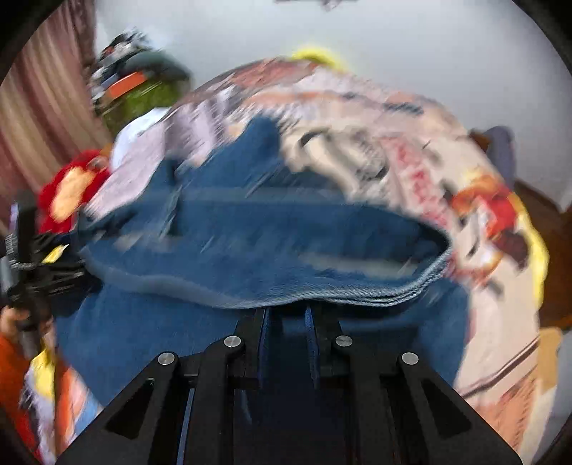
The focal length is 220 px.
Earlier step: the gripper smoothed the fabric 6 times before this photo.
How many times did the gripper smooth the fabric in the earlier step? 6 times
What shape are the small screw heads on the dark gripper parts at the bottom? The small screw heads are round.
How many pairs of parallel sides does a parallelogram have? A parallelogram has two pairs of parallel sides.
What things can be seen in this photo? A piece of denim clothing, a patterned bed cover, a curtain, a pale wall, some blurry colourful items and dark gripper parts can be seen.
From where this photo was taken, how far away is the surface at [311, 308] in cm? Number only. 10.9
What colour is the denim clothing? The denim clothing is blue.
